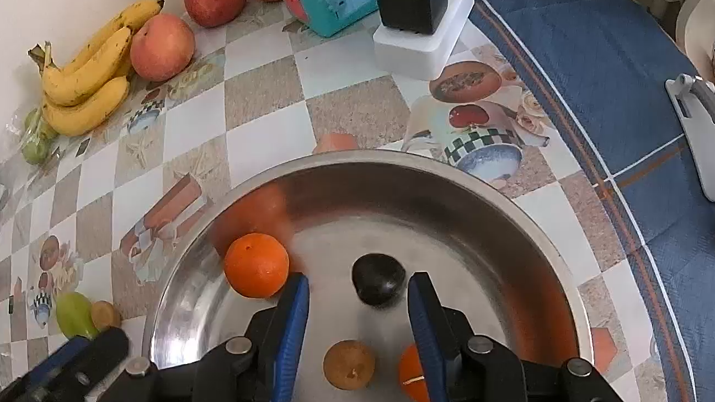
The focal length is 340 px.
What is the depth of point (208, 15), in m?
0.299
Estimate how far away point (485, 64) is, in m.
0.223
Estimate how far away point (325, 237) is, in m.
0.193
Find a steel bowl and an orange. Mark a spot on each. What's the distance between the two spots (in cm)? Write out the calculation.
Steel bowl: at (334, 208), depth ≈ 19.1 cm
Orange: at (257, 260), depth ≈ 16.8 cm
Difference across the image ≈ 4.7 cm
Depth difference = 19.1 - 16.8 = 2.3 cm
Distance = √(difference across the image² + depth difference²) = √(4.7² + 2.3²) = 5.2 cm
